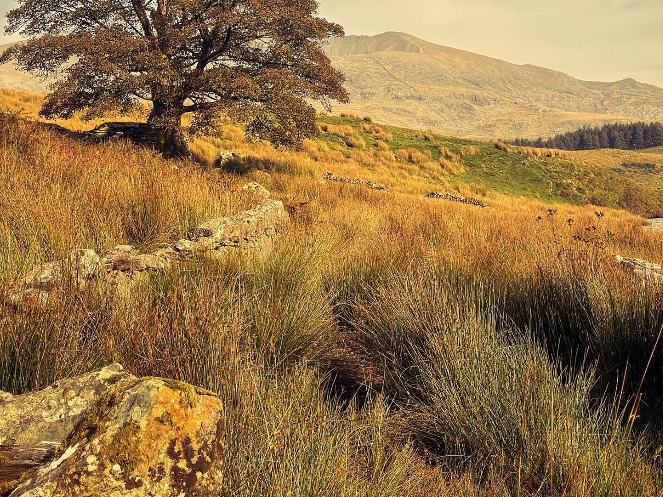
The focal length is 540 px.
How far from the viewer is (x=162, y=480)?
1751mm

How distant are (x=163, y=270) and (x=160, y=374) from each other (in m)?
2.21

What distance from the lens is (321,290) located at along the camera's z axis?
6408mm

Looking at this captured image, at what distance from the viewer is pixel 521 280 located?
6.68 meters

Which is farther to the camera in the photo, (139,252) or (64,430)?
(139,252)

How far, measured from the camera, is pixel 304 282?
20.2 ft

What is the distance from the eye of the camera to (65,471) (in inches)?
64.7

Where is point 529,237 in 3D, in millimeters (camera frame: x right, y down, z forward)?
(3169, -199, 8603)

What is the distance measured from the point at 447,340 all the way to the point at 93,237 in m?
4.20

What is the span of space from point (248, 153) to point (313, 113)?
5054 millimetres

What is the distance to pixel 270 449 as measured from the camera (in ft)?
9.06

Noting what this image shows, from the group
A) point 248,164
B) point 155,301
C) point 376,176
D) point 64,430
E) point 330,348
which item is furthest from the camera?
point 376,176

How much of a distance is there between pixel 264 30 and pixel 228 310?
12908mm

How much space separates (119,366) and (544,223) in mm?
10510

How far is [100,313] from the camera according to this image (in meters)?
4.06

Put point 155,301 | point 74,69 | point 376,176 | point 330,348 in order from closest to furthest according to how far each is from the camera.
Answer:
point 155,301 < point 330,348 < point 74,69 < point 376,176

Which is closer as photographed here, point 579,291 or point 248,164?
point 579,291

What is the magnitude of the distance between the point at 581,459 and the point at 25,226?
205 inches

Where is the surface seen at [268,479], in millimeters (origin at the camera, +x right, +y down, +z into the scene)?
(-291, 1067, 2624)

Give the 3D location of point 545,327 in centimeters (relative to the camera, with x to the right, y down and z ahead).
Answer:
(235, 85, 596)

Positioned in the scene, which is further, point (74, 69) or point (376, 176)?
point (376, 176)

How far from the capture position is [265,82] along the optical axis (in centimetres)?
1472

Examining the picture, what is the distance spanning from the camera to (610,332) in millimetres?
5273
